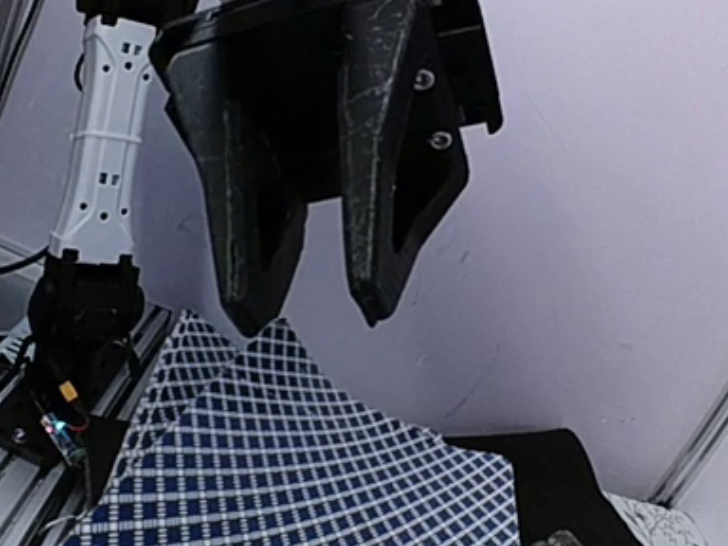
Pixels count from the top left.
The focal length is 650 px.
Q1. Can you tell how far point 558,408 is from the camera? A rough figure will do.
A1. Around 31 inches.

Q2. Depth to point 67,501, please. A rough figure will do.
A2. 18 inches from the camera.

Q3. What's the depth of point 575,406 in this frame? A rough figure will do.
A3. Depth: 31 inches.

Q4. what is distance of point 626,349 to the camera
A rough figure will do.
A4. 30 inches.

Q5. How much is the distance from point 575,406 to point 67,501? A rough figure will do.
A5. Just about 24 inches.

